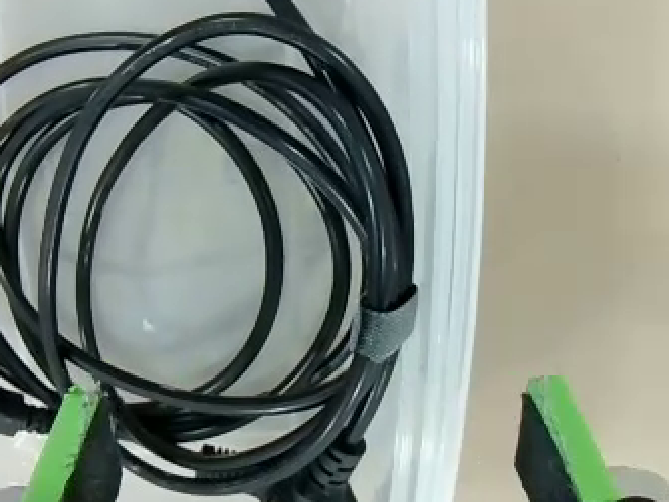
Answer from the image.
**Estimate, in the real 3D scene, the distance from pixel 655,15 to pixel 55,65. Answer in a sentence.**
Pixel 655,15 and pixel 55,65 are 22.8 cm apart.

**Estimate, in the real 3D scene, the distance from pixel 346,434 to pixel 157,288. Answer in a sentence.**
Pixel 346,434 and pixel 157,288 are 10.7 cm apart.

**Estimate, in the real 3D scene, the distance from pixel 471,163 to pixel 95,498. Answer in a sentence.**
Pixel 471,163 and pixel 95,498 are 10.7 cm apart.

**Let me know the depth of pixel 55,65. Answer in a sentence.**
The image puts pixel 55,65 at a depth of 24.8 cm.

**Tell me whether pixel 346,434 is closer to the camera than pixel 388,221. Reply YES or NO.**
NO

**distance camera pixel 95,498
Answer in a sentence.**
The camera sees pixel 95,498 at a depth of 12.4 cm.

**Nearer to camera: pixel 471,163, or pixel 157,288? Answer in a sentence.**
Between pixel 471,163 and pixel 157,288, the one that comes first in depth is pixel 471,163.

